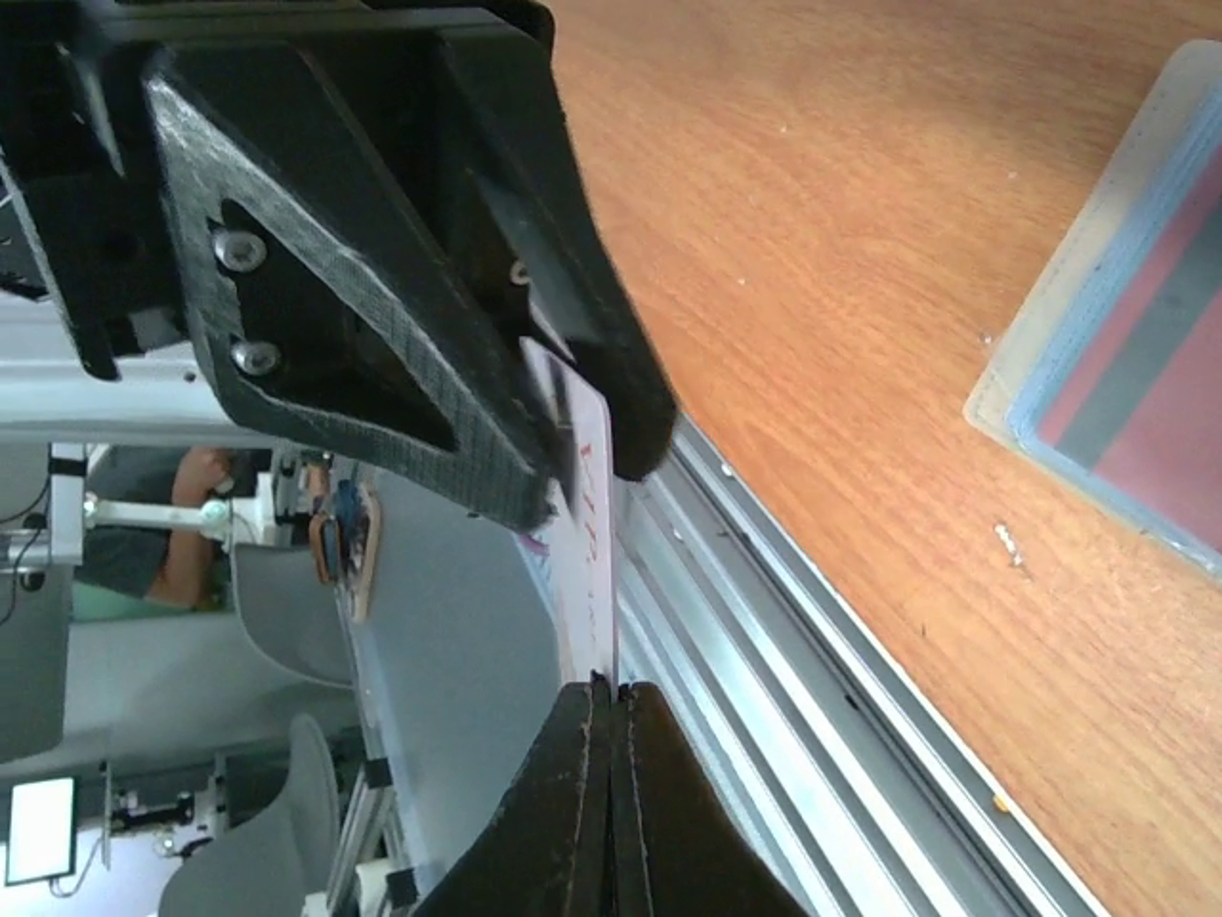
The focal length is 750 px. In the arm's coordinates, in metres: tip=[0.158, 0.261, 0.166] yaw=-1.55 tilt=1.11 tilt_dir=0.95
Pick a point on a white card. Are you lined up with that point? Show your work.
White card: pixel (569, 553)
Going straight down, the gripper lands at: (1183, 635)
Gap right in the image ≈ -0.011 m
Gap up in the image ≈ 0.021 m
Image right, in the arm's axes = (cos(yaw), sin(yaw)) = (cos(-1.55), sin(-1.55)) = (0.021, -1.000)
Image up, in the arm's axes = (-sin(yaw), cos(yaw)) = (1.000, 0.021)
Move = gap right · image right + gap up · image up = -0.011 · (0.021, -1.000) + 0.021 · (1.000, 0.021) = (0.021, 0.011) m
Goal = tip + move = (0.158, 0.261) + (0.021, 0.011) = (0.179, 0.272) m
Length of the move = √(0.021² + 0.011²) = 0.024 m
Lined up (within 0.02 m)? 0.024 ≥ 0.02, so no
